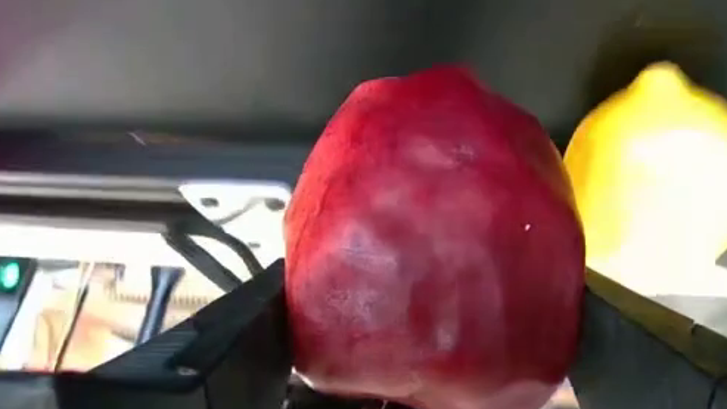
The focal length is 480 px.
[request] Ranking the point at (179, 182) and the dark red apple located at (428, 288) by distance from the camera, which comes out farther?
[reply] The point at (179, 182).
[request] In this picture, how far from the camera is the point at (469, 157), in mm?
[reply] 83mm.
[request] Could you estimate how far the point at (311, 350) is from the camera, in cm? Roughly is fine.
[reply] 9cm.
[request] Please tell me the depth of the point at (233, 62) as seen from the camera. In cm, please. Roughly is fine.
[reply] 16cm.
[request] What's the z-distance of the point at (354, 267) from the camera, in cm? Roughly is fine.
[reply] 8cm.
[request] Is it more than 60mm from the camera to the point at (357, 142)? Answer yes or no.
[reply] Yes.
